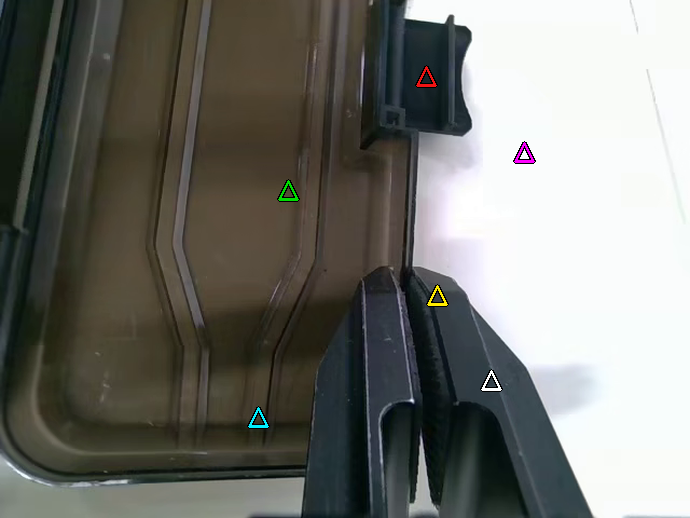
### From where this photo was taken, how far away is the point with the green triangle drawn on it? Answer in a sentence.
The range from the camera to the point with the green triangle drawn on it is 10.5 cm.

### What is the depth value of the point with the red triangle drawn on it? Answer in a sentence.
The point with the red triangle drawn on it appears at a camera distance of 10.9 cm.

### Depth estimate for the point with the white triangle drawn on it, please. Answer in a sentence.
The camera is separated from the point with the white triangle drawn on it by 6.2 cm.

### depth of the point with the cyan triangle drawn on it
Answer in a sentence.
In this image, the depth of the point with the cyan triangle drawn on it is roughly 9.5 cm.

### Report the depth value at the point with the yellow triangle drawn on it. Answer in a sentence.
Relative to the camera, the point with the yellow triangle drawn on it sits at a depth of 7.7 cm.

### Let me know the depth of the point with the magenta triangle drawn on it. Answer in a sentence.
The point with the magenta triangle drawn on it appears at a camera distance of 14.2 cm.

